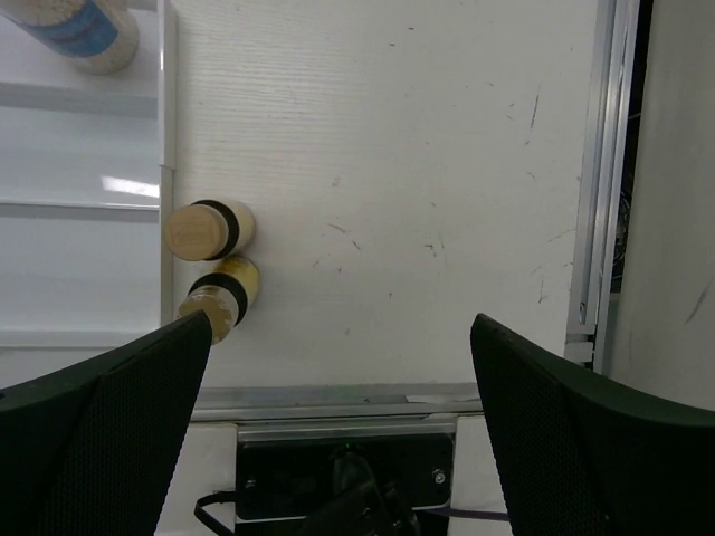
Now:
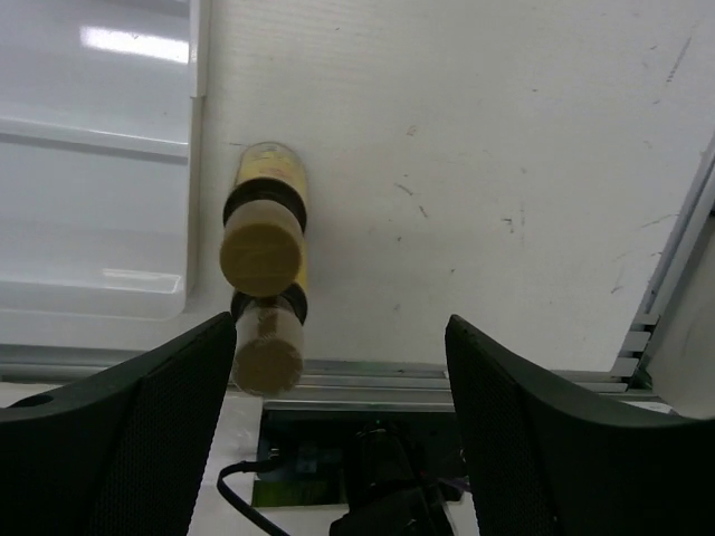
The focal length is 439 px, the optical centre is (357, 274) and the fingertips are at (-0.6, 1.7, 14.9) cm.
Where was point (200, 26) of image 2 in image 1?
[165, 114]
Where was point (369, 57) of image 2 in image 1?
[295, 133]
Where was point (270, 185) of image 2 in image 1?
[211, 202]
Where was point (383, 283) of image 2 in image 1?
[332, 310]
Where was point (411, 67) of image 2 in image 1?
[328, 137]
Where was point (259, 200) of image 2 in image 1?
[198, 204]
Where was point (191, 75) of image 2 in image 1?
[160, 149]
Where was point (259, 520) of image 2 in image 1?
out of view
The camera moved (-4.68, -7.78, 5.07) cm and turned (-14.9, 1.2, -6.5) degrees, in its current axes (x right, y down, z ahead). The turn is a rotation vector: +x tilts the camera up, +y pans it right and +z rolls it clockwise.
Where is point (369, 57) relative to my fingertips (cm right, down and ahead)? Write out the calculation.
In image 1: (295, 133)
Lens distortion: small
With the camera's turn undone = (295, 133) rotated by (14.9, -1.2, 6.5) degrees = (302, -16)
Parallax in y = -16 − 57 = -73 px
Pixels from centre = -16 − 274 = -290 px
Depth = (focal length × move down − pixels from centre × move ahead) ÷ parallax = (439 × (-7.78) − (-290) × 5.07) ÷ (-73) = (-3415.42 − (-1470.3)) ÷ (-73) = -1945.12 ÷ (-73) = 26.6 cm
Right of the camera = (x − centre x) × depth ÷ focal length = (369 − 357) × 26.6 ÷ 439 = 0.7 cm
Down from the camera = (y − centre y) × depth ÷ focal length = (57 − 274) × 26.6 ÷ 439 = -13.1 cm
Offset = (right, down, depth) − fingertips = (0.7, -13.1, 26.6) − (-0.6, 1.7, 14.9) = (1.3, -14.8, 11.7) cm
Between the fingers? no
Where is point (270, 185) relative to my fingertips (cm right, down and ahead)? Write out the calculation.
In image 1: (211, 202)
Lens distortion: small
With the camera's turn undone = (211, 202) rotated by (14.9, -1.2, 6.5) degrees = (204, 57)
Parallax in y = 57 − 185 = -128 px
Pixels from centre = 57 − 274 = -217 px
Depth = (focal length × move down − pixels from centre × move ahead) ÷ parallax = (439 × (-7.78) − (-217) × 5.07) ÷ (-128) = (-3415.42 − (-1100.19)) ÷ (-128) = -2315.23 ÷ (-128) = 18.1 cm
Right of the camera = (x − centre x) × depth ÷ focal length = (270 − 357) × 18.1 ÷ 439 = -3.6 cm
Down from the camera = (y − centre y) × depth ÷ focal length = (185 − 274) × 18.1 ÷ 439 = -3.7 cm
Offset = (right, down, depth) − fingertips = (-3.6, -3.7, 18.1) − (-0.6, 1.7, 14.9) = (-3.0, -5.4, 3.2) cm
Between the fingers? no
